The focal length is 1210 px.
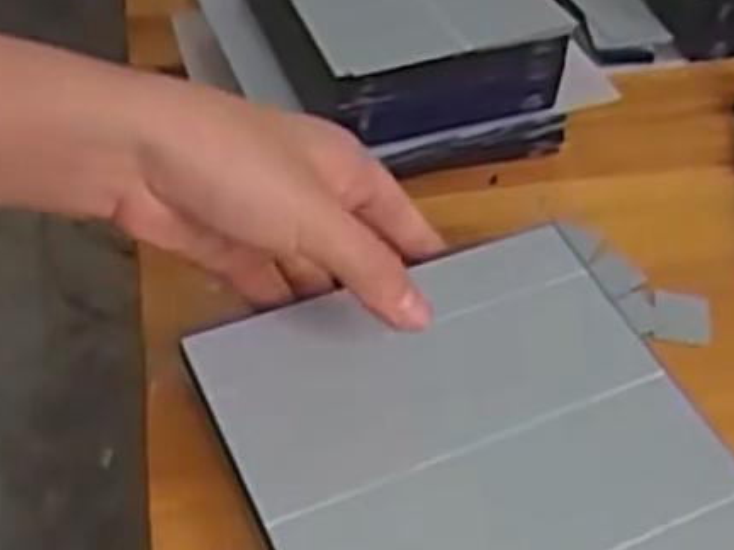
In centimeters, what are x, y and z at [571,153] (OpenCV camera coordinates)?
(9.2, -5.5, 54.0)

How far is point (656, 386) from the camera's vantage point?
1.405 ft

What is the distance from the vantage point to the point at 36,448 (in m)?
1.419

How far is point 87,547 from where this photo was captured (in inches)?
50.48

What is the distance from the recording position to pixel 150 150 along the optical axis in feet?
1.198

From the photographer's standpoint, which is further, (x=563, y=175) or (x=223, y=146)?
(x=563, y=175)

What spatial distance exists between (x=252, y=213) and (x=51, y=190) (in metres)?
0.065

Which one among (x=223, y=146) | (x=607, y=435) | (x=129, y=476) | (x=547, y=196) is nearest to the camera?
(x=223, y=146)

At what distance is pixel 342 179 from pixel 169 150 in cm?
6.7

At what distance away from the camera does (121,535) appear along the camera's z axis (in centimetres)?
127.4

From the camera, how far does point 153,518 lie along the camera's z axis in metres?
0.410

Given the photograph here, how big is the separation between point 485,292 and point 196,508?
13.0cm

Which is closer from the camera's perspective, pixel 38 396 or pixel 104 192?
pixel 104 192

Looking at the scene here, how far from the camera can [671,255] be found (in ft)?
1.625

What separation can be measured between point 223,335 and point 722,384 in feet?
0.611

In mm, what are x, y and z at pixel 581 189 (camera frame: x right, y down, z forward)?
(95, -38, 528)

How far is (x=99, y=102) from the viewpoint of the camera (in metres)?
0.368

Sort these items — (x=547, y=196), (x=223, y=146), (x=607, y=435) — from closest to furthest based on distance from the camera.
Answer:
(x=223, y=146)
(x=607, y=435)
(x=547, y=196)

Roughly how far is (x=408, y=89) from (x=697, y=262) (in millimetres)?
139

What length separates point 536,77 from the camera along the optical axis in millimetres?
500

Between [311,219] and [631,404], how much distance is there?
132 mm

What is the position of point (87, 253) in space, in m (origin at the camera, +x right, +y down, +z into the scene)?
(-0.372, -0.030, 1.616)

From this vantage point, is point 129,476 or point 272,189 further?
point 129,476
